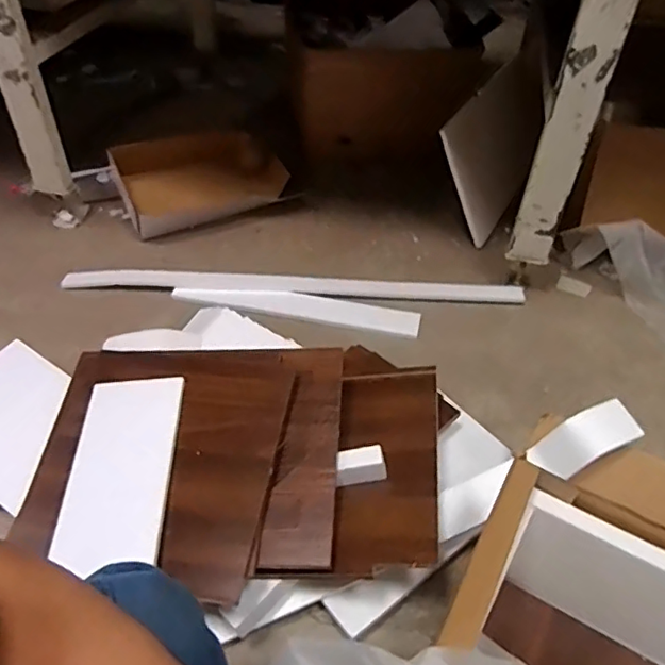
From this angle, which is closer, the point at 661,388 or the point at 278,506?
the point at 278,506

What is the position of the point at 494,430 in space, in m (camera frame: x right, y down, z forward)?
(0.292, 0.176, 1.076)

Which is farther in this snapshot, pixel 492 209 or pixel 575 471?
pixel 492 209

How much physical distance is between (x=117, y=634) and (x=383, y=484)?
557mm

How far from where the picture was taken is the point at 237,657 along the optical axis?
778 millimetres

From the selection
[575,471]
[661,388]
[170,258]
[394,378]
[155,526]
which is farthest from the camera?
[170,258]

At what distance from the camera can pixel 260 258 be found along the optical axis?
148.5 centimetres

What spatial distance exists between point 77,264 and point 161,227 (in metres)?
0.221

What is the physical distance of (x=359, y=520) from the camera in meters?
0.804

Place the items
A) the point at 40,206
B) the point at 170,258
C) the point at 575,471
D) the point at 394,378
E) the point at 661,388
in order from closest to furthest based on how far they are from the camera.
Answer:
1. the point at 575,471
2. the point at 394,378
3. the point at 661,388
4. the point at 170,258
5. the point at 40,206

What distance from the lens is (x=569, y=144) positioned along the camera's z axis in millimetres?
1113

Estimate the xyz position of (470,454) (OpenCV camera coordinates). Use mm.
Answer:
(232, 205, 1001)

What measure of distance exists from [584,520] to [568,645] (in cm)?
19.7

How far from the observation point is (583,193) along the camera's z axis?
1.390m

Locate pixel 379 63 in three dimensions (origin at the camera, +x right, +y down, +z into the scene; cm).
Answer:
(13.2, -75.6, 167.4)

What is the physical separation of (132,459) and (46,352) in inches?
21.62

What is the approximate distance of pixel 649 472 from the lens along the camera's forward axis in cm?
87.1

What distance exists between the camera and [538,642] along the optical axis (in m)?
0.773

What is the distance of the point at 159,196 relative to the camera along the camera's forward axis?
1.538m

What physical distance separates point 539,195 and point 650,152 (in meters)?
0.355

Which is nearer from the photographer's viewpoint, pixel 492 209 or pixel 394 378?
pixel 394 378

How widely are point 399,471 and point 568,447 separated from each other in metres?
0.251

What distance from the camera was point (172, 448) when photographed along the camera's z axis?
32.50 inches
